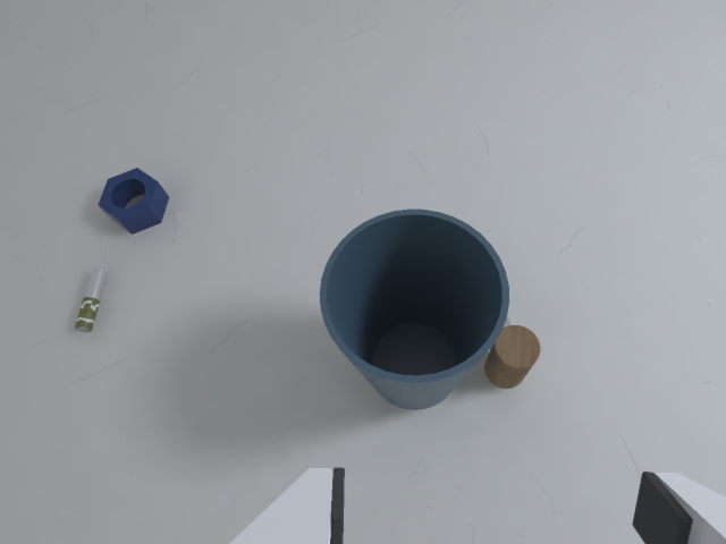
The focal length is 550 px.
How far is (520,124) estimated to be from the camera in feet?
1.341

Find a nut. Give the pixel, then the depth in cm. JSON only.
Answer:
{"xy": [126, 193], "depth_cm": 40.2}

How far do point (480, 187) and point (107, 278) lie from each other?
26.9 cm

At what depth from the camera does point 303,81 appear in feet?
1.463

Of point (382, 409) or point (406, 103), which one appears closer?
point (382, 409)

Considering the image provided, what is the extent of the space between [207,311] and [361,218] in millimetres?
123

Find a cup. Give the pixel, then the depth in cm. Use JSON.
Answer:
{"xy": [414, 303], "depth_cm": 32.3}

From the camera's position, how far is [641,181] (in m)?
0.379

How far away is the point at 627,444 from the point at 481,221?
163 mm

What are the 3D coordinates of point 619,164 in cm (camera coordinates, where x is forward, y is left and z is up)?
(38.6, -18.1, 7.5)

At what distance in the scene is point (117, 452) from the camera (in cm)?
33.0

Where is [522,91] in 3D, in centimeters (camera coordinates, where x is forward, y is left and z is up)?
(42.2, -12.2, 13.9)

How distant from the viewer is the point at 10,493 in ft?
1.067

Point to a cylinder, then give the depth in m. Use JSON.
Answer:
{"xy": [512, 356], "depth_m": 0.288}

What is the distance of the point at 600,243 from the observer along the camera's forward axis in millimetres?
362

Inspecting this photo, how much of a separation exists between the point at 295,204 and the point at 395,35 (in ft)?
0.587

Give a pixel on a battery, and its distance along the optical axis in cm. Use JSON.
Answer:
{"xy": [91, 299], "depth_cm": 36.5}

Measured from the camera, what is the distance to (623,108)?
407 mm

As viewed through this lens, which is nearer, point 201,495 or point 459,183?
point 201,495

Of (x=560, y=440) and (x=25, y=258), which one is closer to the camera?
(x=560, y=440)

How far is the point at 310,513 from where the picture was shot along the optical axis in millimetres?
96
